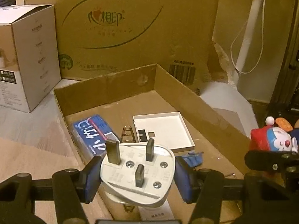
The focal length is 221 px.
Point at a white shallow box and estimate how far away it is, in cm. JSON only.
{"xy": [162, 131], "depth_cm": 37.1}
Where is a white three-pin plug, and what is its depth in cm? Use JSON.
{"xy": [137, 174], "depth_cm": 11.9}
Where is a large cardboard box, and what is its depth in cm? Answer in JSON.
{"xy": [133, 9], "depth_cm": 37.4}
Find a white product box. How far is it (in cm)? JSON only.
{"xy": [21, 59], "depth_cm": 33.1}
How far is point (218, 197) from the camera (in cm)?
7.6
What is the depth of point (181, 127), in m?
0.38
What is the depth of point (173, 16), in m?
0.37
